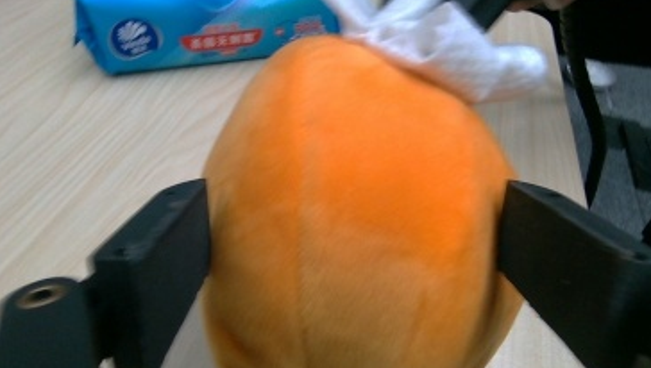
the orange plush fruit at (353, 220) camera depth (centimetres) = 8
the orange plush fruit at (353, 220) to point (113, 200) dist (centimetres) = 19
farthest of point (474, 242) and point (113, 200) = point (113, 200)
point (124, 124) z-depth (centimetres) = 26
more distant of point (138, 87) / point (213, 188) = point (138, 87)
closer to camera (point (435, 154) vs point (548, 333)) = point (435, 154)
